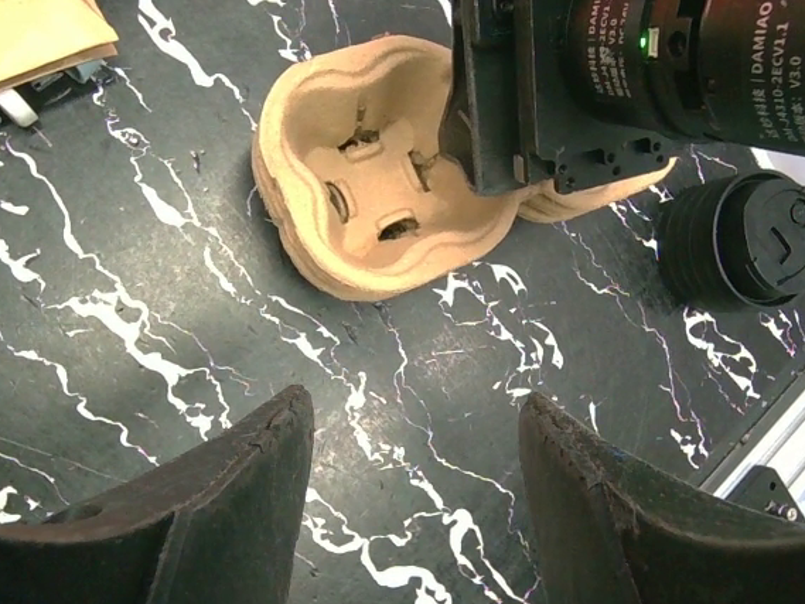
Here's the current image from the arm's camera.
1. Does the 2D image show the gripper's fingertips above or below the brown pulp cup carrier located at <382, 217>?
Below.
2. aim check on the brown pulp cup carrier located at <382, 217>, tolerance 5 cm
No.
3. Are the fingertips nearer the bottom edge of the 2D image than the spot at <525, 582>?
No.
